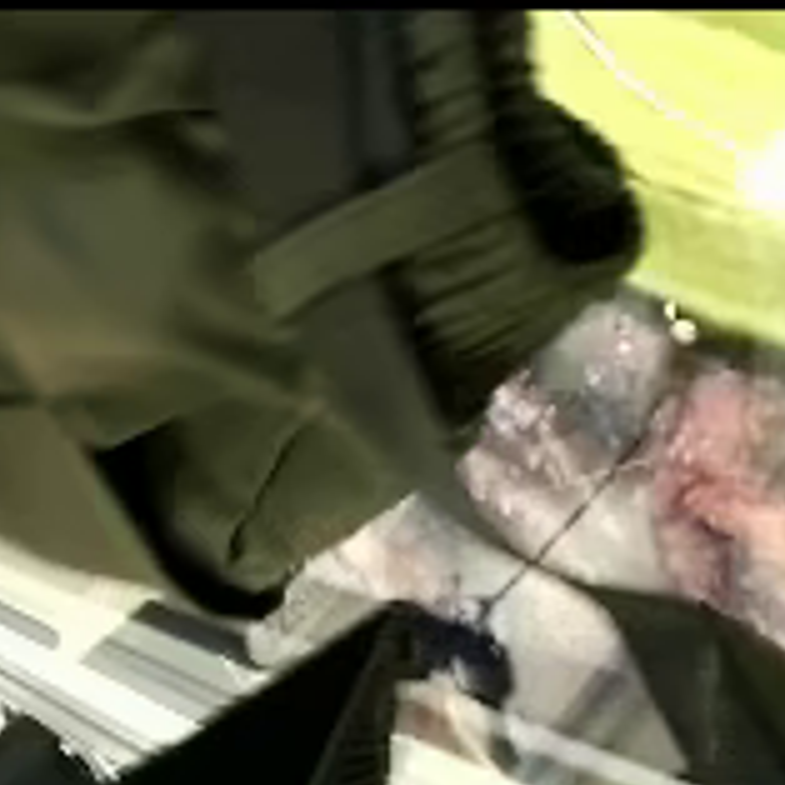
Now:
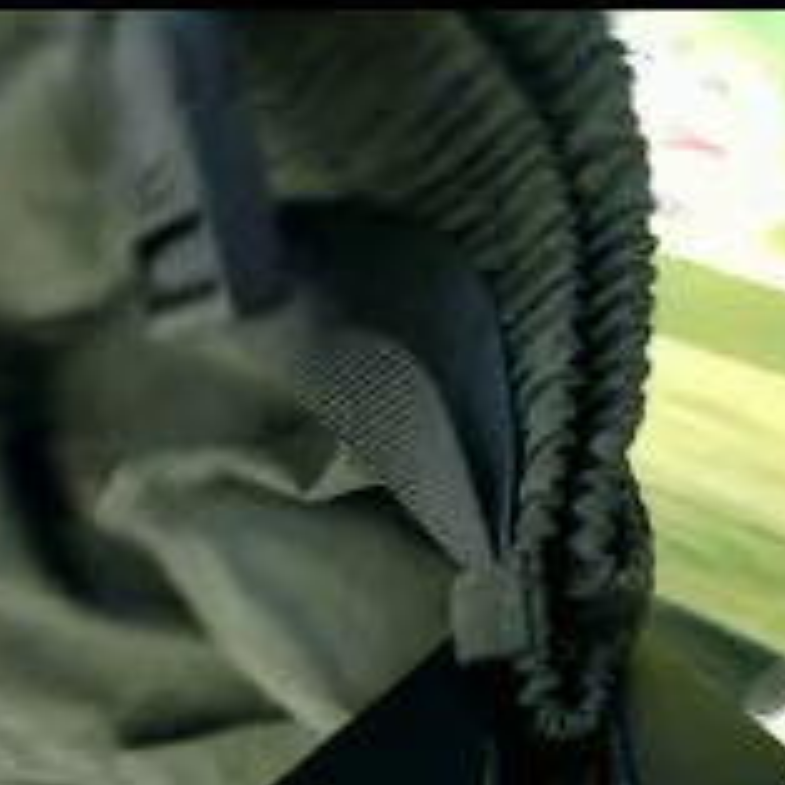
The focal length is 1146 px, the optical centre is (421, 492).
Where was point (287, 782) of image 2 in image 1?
on the gripper
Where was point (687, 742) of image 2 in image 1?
on the gripper
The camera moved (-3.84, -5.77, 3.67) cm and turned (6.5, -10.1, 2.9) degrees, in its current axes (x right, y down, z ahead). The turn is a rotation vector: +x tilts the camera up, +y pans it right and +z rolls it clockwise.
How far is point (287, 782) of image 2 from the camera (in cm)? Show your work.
Same point in image 1: it moves with the camera, so can't triangulate
Estimated depth: about 11.0 cm
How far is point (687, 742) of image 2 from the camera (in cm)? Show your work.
Same point in image 1: it moves with the camera, so can't triangulate
Estimated depth: about 11.8 cm
